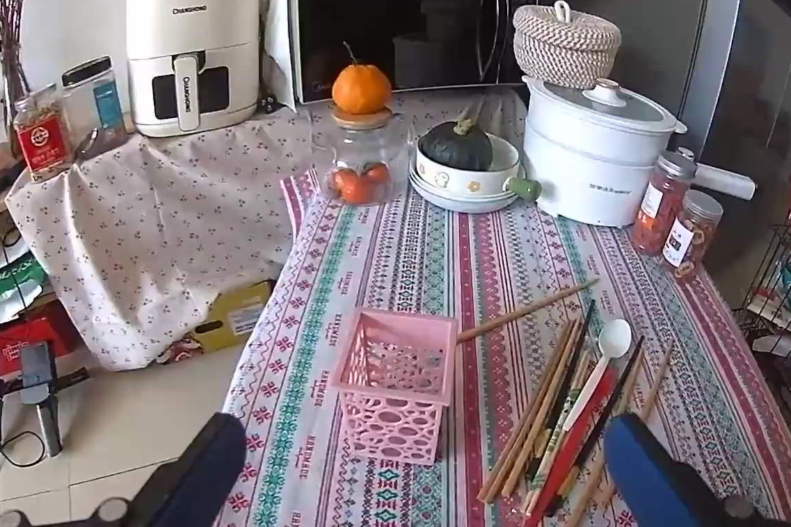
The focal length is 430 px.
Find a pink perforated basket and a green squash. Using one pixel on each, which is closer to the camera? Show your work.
Pink perforated basket: at (393, 375), depth: about 34.8 cm
Green squash: at (455, 143), depth: about 55.7 cm
Compare the depths: 34.8 < 55.7
Closer to the camera: pink perforated basket
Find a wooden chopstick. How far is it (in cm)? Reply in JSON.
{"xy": [563, 294], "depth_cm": 48.7}
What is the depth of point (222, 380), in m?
0.737
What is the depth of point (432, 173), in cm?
56.8
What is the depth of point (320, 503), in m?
0.295
